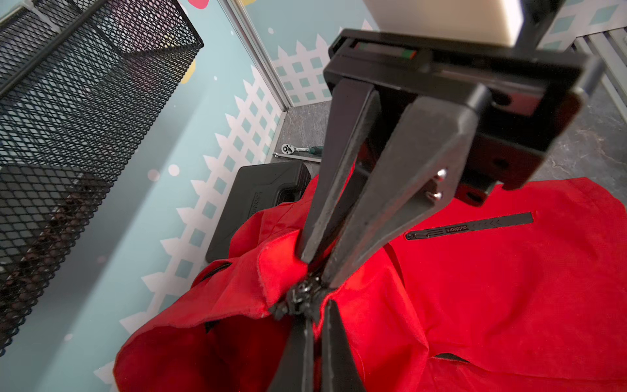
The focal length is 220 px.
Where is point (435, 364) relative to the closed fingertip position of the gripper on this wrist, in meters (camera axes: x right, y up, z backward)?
(0.148, -0.153, -0.177)

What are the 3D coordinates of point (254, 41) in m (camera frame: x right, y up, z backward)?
(-0.171, 0.383, -0.602)

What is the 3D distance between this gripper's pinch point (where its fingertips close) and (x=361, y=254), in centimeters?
3.1

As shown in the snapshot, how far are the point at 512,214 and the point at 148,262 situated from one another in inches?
23.76

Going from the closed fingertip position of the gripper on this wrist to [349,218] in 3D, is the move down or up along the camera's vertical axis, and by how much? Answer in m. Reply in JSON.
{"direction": "up", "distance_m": 0.040}

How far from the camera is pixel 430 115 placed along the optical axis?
0.074 m

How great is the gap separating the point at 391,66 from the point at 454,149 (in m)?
0.040

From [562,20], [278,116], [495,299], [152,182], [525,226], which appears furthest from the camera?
[278,116]

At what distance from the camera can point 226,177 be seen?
1.784 ft

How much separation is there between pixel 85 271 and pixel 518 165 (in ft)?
1.564

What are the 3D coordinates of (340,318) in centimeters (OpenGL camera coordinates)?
(0.9, -4.5, -8.2)

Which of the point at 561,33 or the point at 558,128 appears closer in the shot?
the point at 558,128

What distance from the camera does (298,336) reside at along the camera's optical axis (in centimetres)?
7.4

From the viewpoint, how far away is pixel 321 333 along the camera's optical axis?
77mm

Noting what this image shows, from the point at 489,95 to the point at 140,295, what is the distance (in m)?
0.500

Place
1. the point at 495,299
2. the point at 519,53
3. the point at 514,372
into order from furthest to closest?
1. the point at 495,299
2. the point at 514,372
3. the point at 519,53

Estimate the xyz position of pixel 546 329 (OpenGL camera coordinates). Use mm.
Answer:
(287, -162, -272)

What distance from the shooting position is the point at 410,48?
8.9cm

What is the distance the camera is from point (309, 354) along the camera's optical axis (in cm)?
6.9

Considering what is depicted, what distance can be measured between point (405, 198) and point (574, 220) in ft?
1.312

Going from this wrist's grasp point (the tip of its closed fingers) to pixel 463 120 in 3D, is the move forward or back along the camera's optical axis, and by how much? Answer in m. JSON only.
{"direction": "back", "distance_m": 0.026}

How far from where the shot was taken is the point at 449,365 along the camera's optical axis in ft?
0.881

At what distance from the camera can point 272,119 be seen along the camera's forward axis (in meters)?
0.722

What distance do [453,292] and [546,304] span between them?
104mm

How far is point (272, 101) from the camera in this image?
2.373 ft

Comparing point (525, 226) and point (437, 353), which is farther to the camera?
point (525, 226)

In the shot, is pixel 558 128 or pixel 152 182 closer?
pixel 558 128
